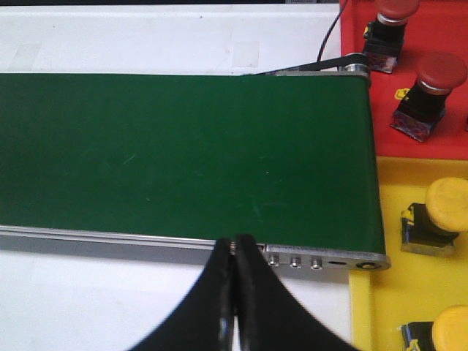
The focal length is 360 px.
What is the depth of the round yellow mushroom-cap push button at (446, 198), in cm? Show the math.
Actual span ≈ 3.5 cm
Opposite edges: (446, 178), (446, 229)
Apparent span = 229 - 178 = 51 px
Depth = focal length · actual span / apparent span = 360 · 3.5 / 51 = 24.7 cm
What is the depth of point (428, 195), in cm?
24.0
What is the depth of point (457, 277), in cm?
28.3
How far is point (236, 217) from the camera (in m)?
0.252
